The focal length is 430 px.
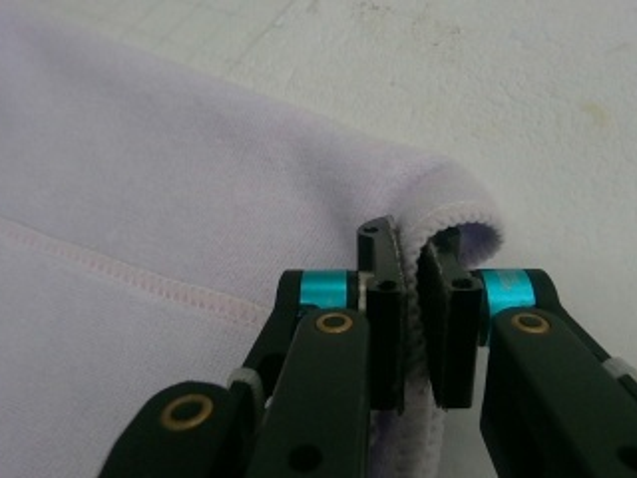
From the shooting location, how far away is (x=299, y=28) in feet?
0.561

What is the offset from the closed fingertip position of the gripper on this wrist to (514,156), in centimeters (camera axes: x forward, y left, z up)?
(1.5, -4.0, 3.4)

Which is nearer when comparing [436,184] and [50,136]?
[436,184]

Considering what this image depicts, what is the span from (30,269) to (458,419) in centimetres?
12.4

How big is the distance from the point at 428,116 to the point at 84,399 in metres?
0.129

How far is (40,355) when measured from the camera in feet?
0.424

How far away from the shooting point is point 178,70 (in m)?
0.166

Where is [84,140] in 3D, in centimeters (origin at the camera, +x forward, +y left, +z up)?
(16.0, 8.2, 3.5)

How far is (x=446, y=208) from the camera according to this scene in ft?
0.311

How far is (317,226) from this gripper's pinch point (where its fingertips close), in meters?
0.023

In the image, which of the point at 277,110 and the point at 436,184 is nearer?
the point at 436,184

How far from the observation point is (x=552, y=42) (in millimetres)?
145

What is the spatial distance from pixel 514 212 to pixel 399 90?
0.059m

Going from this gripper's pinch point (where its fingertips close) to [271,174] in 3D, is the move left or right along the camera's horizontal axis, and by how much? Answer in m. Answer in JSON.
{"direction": "left", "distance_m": 0.033}

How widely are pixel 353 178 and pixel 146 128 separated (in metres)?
0.082

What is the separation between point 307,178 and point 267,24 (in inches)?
3.55

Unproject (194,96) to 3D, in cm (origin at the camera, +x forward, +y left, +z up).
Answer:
(15.2, 4.2, 4.9)

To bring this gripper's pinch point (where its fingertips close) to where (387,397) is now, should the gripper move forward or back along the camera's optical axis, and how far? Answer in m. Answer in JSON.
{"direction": "back", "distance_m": 0.030}

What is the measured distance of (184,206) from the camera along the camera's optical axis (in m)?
0.129

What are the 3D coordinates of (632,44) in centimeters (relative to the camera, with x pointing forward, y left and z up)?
(13.9, -10.8, 6.7)

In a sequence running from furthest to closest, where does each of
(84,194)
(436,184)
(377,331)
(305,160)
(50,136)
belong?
(50,136) > (84,194) > (305,160) > (436,184) > (377,331)

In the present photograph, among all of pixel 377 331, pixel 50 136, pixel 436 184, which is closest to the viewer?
pixel 377 331

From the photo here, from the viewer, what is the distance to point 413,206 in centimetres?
9.9

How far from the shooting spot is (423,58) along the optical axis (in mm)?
152

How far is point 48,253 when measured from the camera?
134 millimetres

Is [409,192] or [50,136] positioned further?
[50,136]

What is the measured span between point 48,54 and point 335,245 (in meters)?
0.161
